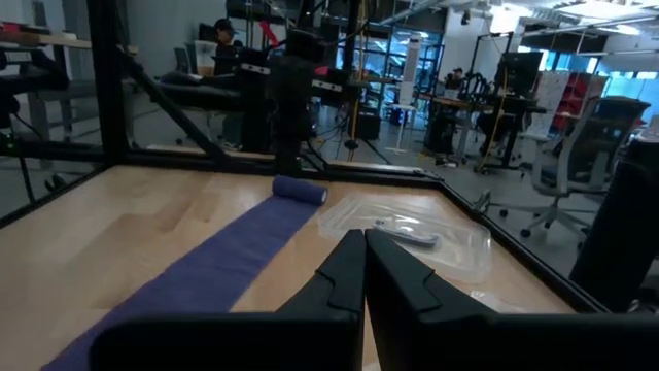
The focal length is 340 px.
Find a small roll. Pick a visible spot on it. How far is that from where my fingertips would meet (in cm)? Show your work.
Where the fingertips would meet: at (365, 244), depth ~ 10.9 cm
Small roll: at (293, 189), depth ~ 64.0 cm
Forward = object depth - fingertip depth = 64.0 - 10.9 = 53.1 cm
Right of the fingertips ~ -8.5 cm
Down from the fingertips ~ -1.6 cm
Total distance = sqrt(forward**2 + right**2 + down**2) = sqrt(53.1**2 + (-8.5)**2 + (-1.6)**2) = 53.8 cm
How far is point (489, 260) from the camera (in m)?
0.508
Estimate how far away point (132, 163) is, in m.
0.739
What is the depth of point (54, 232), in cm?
44.5
